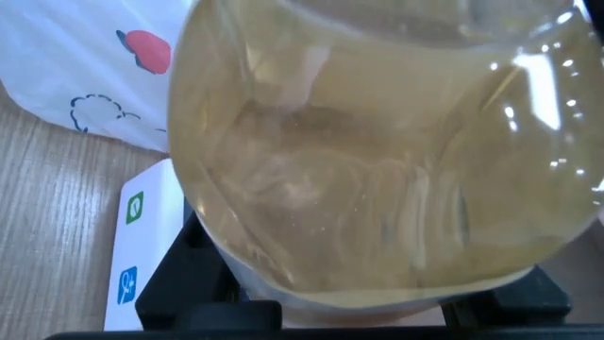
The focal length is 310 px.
[request] How far is pixel (124,169) located from pixel (23,24) in m? Answer in JSON.
[reply] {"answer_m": 0.095}
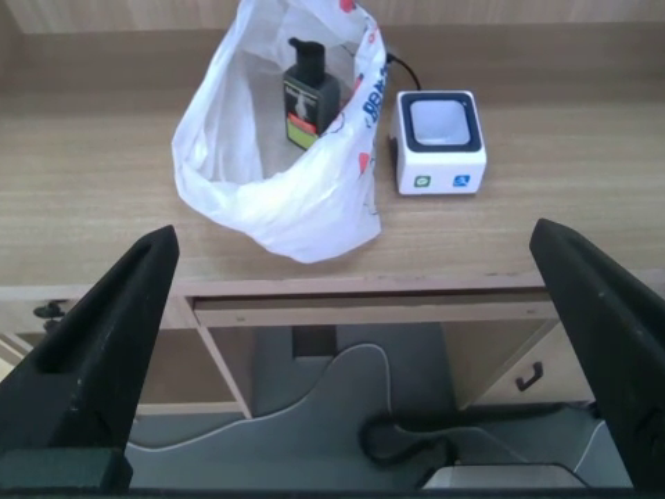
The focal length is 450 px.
[request] How far is pixel (32,311) located from pixel (268,349) in m? Answer in JSON.
[reply] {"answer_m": 0.706}
